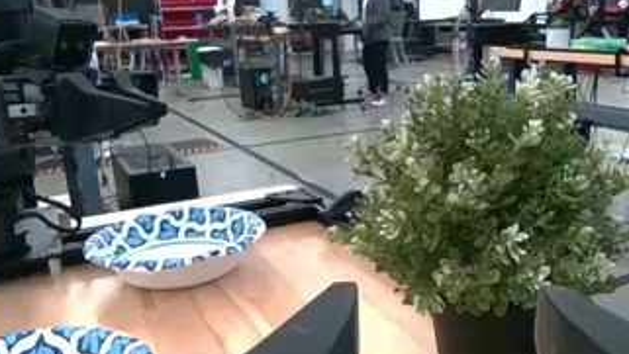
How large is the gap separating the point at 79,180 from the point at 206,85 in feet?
12.926

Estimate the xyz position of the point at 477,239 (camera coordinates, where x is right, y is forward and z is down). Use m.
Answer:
(0.091, 0.347, 0.035)

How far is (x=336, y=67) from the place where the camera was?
5.792 meters

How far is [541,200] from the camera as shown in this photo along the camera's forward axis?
0.346 meters

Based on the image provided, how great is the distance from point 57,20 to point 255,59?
5311 millimetres

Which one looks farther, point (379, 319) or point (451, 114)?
point (379, 319)

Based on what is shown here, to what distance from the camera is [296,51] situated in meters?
5.955

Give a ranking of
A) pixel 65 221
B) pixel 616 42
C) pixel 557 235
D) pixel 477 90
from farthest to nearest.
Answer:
pixel 616 42, pixel 65 221, pixel 477 90, pixel 557 235

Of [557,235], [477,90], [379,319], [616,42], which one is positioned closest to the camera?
[557,235]

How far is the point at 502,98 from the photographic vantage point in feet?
1.210

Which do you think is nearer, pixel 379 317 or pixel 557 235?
pixel 557 235

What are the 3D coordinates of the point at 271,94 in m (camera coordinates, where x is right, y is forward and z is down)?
(-0.373, 5.896, -0.735)

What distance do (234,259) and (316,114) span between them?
17.137 ft

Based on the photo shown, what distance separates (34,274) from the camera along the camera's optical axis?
718 mm

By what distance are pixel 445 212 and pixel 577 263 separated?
0.076 metres

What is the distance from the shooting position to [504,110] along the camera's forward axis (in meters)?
0.364

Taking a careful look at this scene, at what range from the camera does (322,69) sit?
593.5 centimetres

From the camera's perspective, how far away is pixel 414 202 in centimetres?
36.1

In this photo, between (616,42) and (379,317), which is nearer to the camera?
(379,317)

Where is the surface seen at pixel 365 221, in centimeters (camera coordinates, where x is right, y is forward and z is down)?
(3.1, 38.1, 2.7)

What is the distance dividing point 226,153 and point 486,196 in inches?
168.81

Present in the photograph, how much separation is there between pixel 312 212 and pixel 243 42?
5035 mm

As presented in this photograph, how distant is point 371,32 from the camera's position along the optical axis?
556.2 cm
